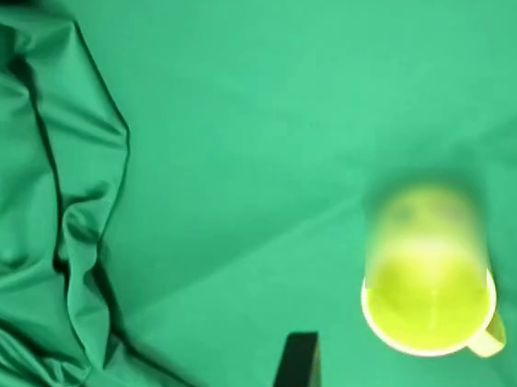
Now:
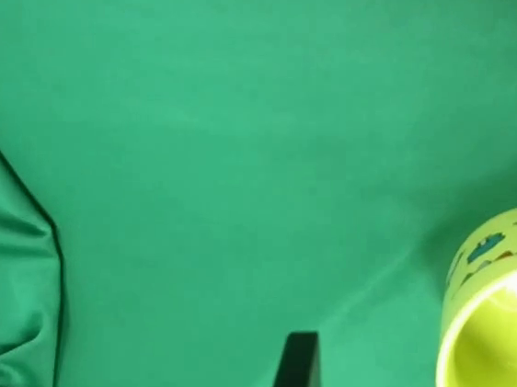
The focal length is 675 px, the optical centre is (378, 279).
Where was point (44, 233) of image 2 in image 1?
[121, 134]
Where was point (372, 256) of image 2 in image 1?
[333, 195]
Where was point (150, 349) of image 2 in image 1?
[176, 220]
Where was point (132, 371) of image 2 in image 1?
[160, 231]
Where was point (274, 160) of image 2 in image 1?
[285, 124]
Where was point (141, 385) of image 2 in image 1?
[165, 241]
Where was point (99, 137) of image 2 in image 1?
[172, 81]
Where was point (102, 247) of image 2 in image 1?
[158, 150]
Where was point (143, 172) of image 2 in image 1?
[197, 109]
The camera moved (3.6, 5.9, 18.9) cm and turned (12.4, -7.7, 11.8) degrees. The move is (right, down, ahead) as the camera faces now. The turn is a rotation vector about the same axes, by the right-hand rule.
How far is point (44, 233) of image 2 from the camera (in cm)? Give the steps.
In image 1: (121, 134)
Lens distortion: small
Without the rotation = (121, 134) rotated by (-12.4, 7.7, -11.8) degrees = (215, 328)
Disparity in x = 215 - 44 = 171 px
Pixels from centre = 215 - 378 = -163 px
Depth = (focal length * move right - pixels from centre * move ahead) / disparity = (675 * 3.6 - (-163) * 18.9) / 171 = (2430 - (-3080.7)) / 171 = 5510.7 / 171 = 32.2 cm
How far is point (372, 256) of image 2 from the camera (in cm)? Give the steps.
In image 1: (333, 195)
Lens distortion: small
Without the rotation = (333, 195) rotated by (-12.4, 7.7, -11.8) degrees = (422, 342)
Disparity in y = 342 - 256 = 86 px
Pixels from centre = 342 - 279 = 63 px
Depth = (focal length * move down - pixels from centre * move ahead) / disparity = (675 * 5.9 - 63 * 18.9) / 86 = (3982.5 - 1190.7) / 86 = 2791.8 / 86 = 32.5 cm
